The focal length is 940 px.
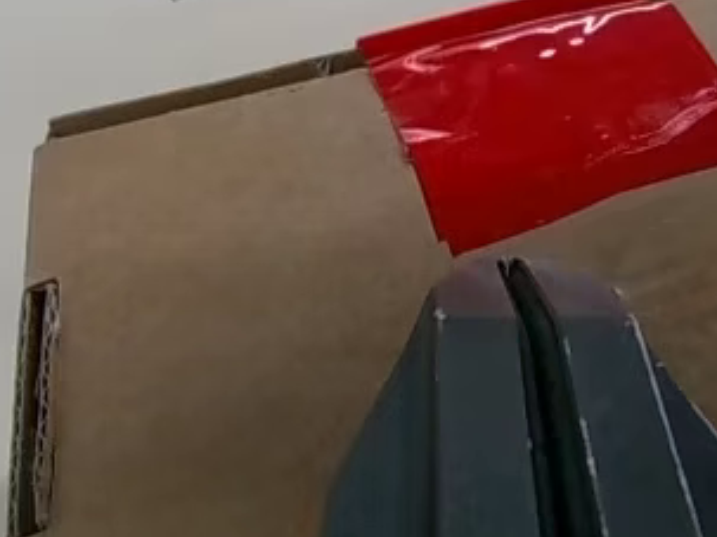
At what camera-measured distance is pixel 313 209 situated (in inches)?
4.95

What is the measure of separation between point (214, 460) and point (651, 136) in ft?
0.229

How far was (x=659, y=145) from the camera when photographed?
12.1 centimetres

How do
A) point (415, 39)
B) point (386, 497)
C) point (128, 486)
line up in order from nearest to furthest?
point (386, 497), point (128, 486), point (415, 39)

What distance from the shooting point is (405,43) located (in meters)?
0.146

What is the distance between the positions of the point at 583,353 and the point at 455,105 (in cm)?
7.2

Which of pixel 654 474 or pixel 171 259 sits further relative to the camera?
pixel 171 259

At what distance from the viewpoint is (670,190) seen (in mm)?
118

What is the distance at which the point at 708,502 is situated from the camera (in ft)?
0.200

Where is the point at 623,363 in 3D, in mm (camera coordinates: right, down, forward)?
(20, 7, 70)

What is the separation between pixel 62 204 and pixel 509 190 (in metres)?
0.063

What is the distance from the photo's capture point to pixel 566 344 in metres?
0.070

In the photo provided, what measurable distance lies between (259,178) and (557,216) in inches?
1.65

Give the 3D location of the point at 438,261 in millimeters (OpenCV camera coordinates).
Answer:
(10, -1, 114)

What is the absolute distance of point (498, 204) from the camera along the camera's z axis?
12.0cm

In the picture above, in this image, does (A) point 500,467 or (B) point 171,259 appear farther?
(B) point 171,259

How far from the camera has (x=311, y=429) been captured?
0.105 m

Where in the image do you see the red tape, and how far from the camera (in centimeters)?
(559,114), 12.9 centimeters
